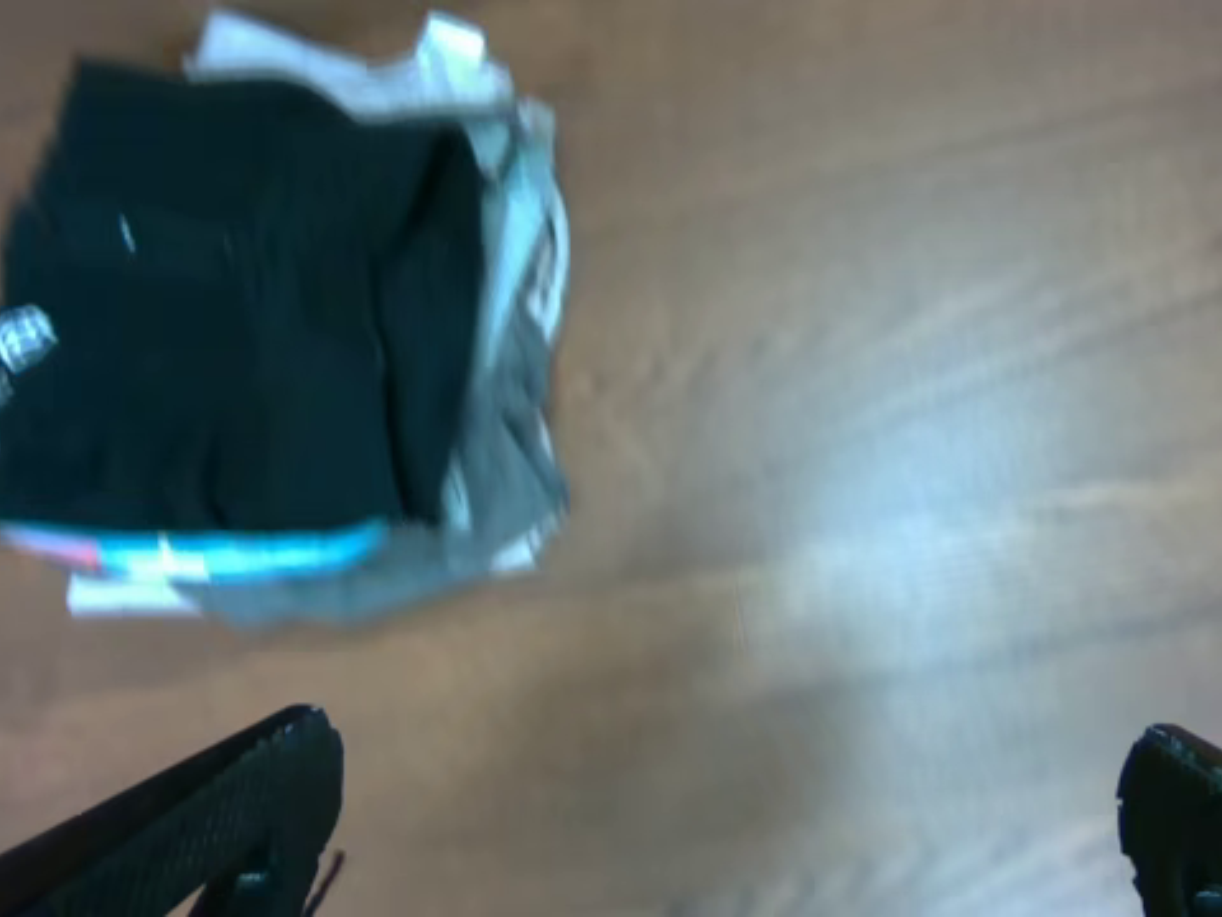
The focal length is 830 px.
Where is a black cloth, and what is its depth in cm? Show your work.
Pixel: (243, 245)
Opposite edges: (3, 284), (472, 343)
Size in the image = √((472 - 3)² + (343 - 284)²) = 473 px
Actual size ≈ 20.9 cm
Depth = focal length × actual size / size in the image = 830 × 20.9 / 473 = 36.7 cm
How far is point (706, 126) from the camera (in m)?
0.493
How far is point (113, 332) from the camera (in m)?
0.354
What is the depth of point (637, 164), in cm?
49.2
